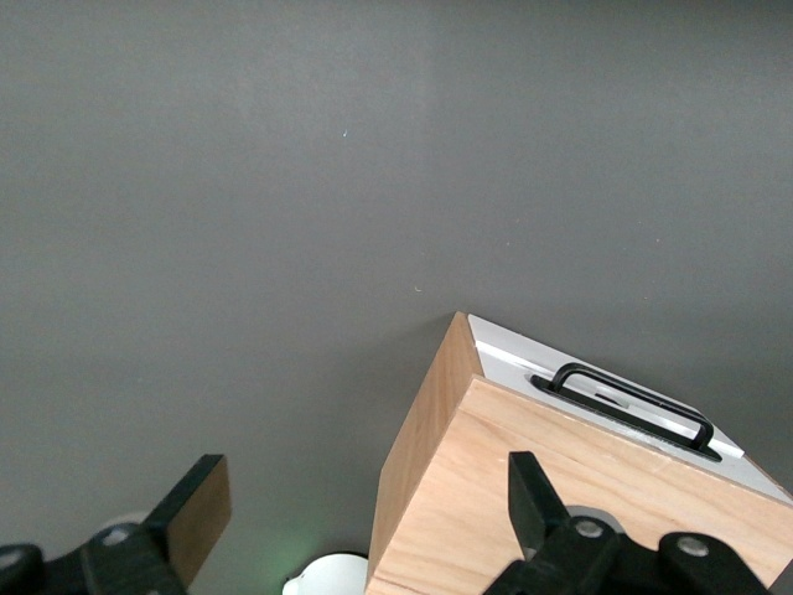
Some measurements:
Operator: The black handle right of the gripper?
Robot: Yes
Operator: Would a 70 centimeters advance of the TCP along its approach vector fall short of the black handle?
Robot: No
